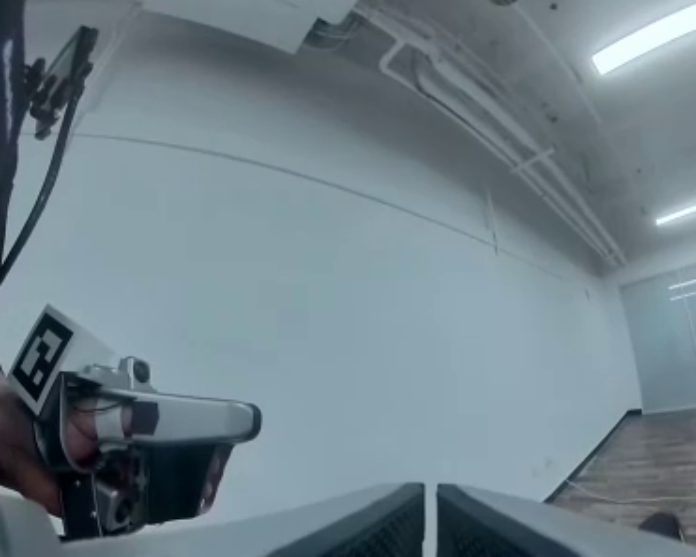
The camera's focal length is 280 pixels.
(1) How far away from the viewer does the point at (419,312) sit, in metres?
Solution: Approx. 1.44 m.
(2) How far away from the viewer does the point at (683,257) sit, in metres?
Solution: Approx. 2.47 m.
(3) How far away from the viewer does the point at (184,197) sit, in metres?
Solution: Approx. 1.17 m.
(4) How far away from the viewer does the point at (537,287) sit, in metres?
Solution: Approx. 2.19 m.
